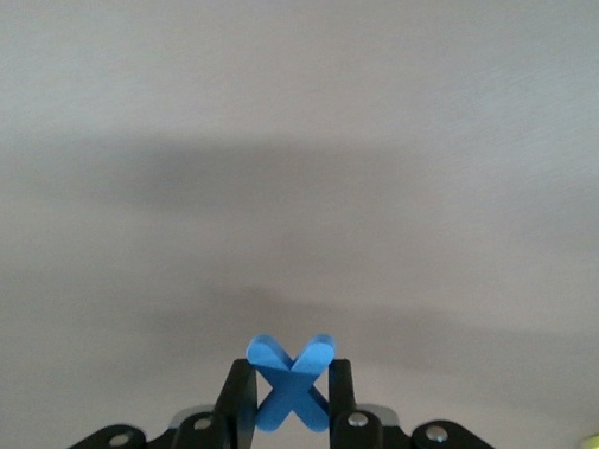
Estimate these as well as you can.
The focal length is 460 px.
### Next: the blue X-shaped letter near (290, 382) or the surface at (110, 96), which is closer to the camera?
blue X-shaped letter near (290, 382)

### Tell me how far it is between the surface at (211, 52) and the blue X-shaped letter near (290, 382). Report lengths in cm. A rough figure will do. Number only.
15

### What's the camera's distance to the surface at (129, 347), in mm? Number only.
247

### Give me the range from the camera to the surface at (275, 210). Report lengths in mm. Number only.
220

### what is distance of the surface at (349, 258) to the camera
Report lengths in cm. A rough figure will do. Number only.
22

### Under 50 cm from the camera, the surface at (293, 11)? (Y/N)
Y

